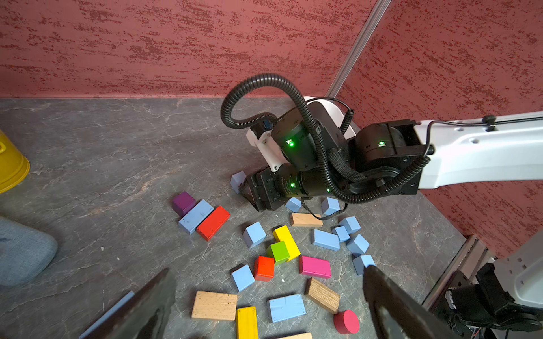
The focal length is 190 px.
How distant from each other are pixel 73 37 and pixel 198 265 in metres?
0.498

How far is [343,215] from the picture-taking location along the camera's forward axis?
19.45 inches

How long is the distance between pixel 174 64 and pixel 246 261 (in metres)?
0.502

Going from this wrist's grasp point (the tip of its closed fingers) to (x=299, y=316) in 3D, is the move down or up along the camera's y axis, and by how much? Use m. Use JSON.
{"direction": "down", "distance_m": 0.186}

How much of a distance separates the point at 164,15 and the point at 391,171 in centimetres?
54.1

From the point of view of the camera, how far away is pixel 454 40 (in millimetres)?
574

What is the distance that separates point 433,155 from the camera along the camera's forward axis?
0.195m

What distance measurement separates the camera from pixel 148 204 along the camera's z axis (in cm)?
35.5

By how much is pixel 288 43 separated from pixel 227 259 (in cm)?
63.1

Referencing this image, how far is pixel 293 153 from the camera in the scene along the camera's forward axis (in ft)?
0.750

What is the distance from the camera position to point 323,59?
0.766m

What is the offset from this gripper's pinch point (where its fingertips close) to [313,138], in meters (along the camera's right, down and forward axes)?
(0.049, -0.081, 0.113)

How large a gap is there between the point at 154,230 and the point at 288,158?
0.267m

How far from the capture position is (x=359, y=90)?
33.08 inches

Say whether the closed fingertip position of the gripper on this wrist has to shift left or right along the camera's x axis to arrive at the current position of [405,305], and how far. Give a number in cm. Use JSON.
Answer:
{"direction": "right", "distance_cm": 4.9}

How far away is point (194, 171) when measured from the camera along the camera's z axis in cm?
43.0

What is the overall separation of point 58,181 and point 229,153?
31.6 centimetres

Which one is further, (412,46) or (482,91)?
(412,46)

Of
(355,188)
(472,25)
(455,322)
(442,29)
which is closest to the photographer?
(355,188)

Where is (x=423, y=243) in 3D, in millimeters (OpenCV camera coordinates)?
(426, 194, 524)

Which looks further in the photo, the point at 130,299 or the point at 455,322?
the point at 455,322

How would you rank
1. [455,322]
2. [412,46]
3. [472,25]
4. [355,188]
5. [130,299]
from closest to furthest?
1. [130,299]
2. [355,188]
3. [455,322]
4. [472,25]
5. [412,46]

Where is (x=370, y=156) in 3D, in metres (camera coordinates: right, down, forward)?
(0.115, -0.012, 0.217)

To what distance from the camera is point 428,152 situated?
0.197m

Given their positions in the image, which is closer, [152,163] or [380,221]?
[152,163]

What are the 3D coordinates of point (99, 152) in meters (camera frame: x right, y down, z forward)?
(-0.343, -0.029, 0.385)

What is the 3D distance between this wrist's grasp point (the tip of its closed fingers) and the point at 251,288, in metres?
0.273
